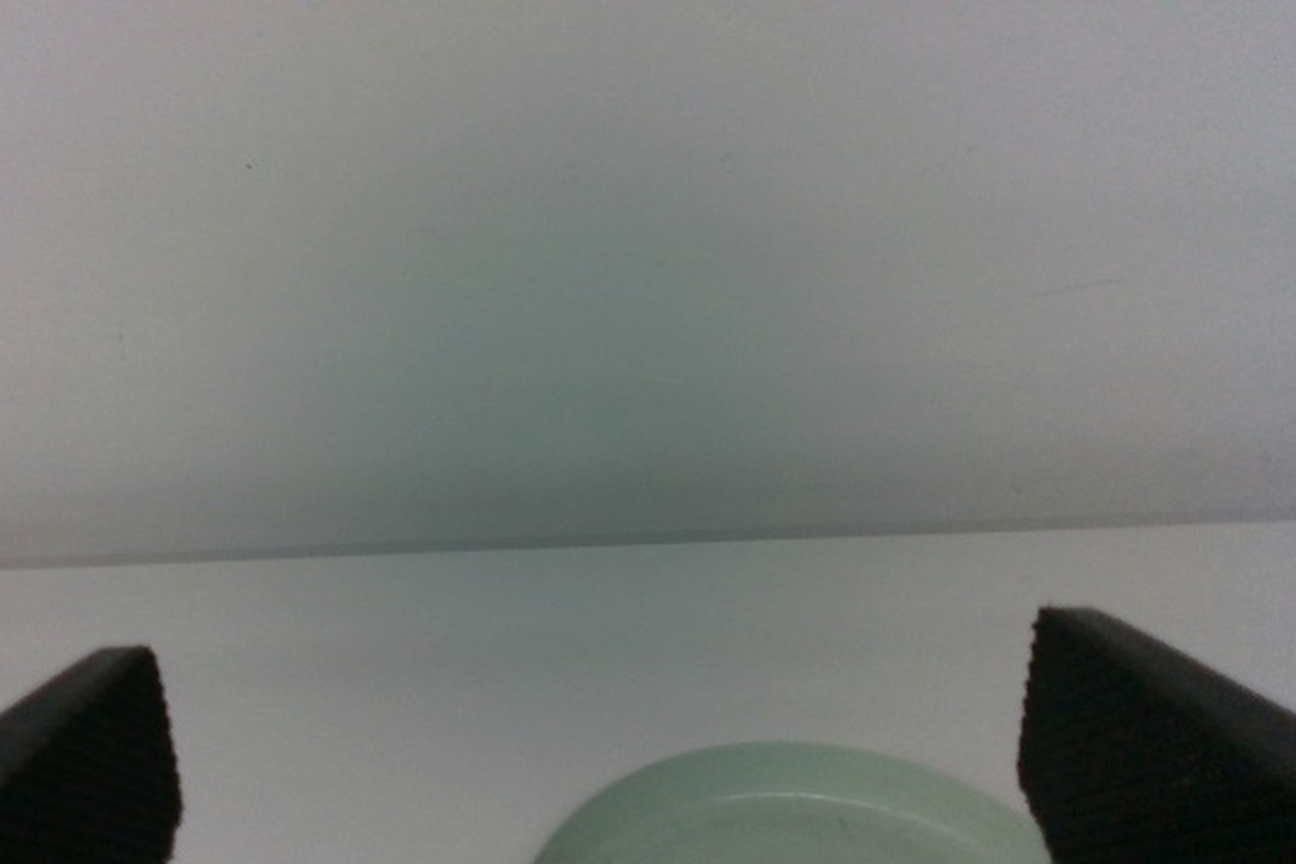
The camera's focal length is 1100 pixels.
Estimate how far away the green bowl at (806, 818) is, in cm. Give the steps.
Physical span ≈ 15.8 cm
Edge pixels: (574, 810), (1014, 810)
Span in pixels = 1014 - 574 = 440 px
Depth = focal length × physical span / span in pixels = 1100 × 15.8 / 440 = 39.5 cm
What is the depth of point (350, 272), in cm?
62.3
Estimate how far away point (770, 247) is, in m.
0.63
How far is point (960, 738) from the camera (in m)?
0.46
